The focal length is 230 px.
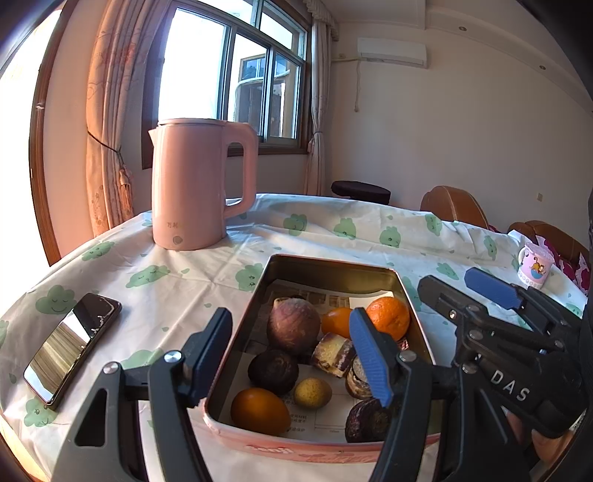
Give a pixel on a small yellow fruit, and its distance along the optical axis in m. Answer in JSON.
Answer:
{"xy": [312, 392], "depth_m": 0.134}

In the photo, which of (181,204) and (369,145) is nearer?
(181,204)

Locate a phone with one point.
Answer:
(72, 347)

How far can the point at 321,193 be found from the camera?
2421 mm

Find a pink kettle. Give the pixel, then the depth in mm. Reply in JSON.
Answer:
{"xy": [196, 182], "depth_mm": 320}

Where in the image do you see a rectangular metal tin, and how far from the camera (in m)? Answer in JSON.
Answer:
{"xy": [334, 265], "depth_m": 0.257}

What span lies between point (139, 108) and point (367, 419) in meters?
1.178

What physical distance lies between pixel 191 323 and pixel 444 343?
0.894ft

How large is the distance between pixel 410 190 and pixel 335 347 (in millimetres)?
2528

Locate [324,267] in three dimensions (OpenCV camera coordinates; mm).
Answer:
(39, 15, 260)

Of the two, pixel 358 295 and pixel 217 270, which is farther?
pixel 217 270

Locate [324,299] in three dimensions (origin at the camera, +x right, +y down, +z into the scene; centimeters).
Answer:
(4.0, 5.3, 26.1)

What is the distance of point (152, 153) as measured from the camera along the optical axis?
856mm

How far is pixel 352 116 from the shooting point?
7.080ft

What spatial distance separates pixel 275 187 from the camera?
1911mm

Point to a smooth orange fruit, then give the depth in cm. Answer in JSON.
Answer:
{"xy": [260, 410], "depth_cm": 11.1}

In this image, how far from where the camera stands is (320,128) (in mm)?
2106

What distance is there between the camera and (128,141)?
2.255 feet

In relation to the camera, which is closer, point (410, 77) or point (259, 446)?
point (259, 446)

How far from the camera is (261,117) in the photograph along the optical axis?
1.621 meters

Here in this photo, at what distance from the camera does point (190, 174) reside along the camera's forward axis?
0.308 m

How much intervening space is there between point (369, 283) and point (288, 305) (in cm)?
12.6

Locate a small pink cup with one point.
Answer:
[534,265]
